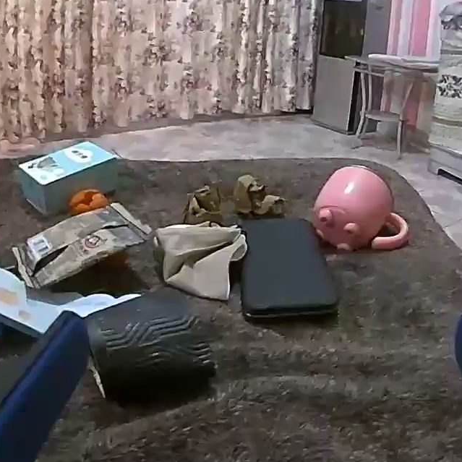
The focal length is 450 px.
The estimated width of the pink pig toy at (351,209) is 9 cm.
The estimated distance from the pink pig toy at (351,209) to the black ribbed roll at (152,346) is 26 cm.
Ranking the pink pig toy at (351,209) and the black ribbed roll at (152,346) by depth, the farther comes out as the pink pig toy.
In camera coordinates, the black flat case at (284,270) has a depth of 40 cm.
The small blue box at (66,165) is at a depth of 51 cm.
